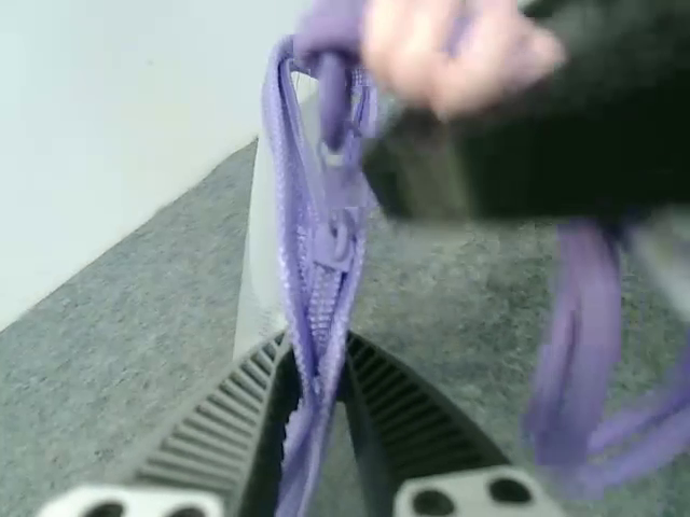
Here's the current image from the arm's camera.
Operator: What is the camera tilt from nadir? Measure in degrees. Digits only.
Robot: 50
